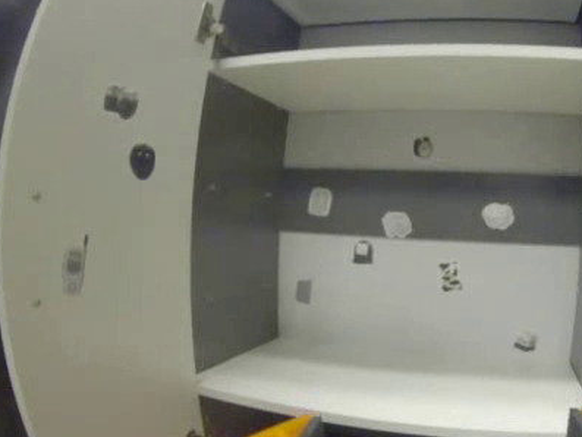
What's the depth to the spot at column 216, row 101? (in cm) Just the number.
58.4
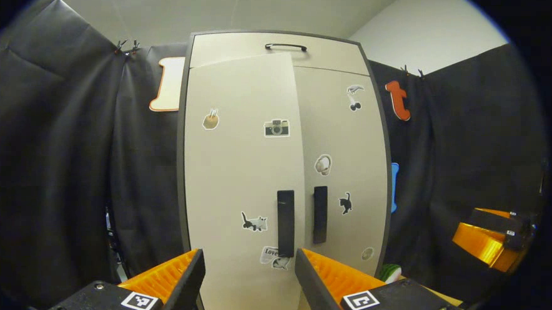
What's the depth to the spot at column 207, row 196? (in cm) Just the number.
35.3
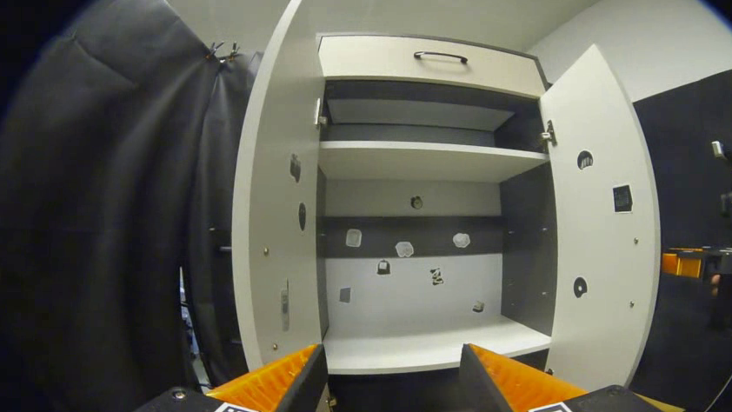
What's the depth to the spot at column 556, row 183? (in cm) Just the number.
44.2
